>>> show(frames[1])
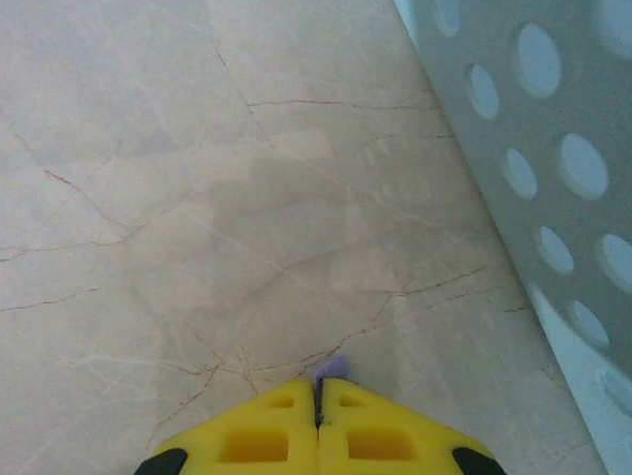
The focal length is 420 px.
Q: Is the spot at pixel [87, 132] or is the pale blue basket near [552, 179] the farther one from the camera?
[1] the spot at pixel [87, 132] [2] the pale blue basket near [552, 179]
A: [1]
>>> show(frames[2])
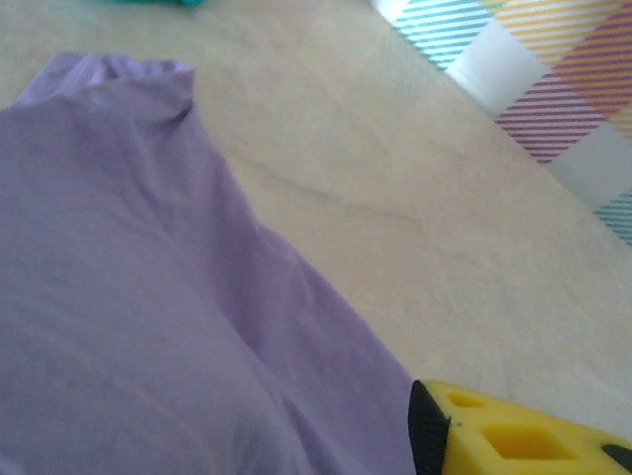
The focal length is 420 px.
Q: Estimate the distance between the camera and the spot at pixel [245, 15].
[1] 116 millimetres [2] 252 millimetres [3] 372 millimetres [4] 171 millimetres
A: [3]
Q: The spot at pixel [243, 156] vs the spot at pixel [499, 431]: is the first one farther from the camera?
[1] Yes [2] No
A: [1]
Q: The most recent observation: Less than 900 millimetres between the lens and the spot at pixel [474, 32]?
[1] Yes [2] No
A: [1]
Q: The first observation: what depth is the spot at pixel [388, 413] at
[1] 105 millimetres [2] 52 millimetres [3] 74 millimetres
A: [3]
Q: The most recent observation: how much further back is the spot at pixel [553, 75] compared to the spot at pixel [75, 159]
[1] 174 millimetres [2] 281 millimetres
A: [2]
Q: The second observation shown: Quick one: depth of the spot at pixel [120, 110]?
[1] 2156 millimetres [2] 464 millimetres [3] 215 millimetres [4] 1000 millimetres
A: [3]
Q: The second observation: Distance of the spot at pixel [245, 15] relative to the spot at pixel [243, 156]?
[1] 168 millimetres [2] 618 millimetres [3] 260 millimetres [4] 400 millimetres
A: [1]
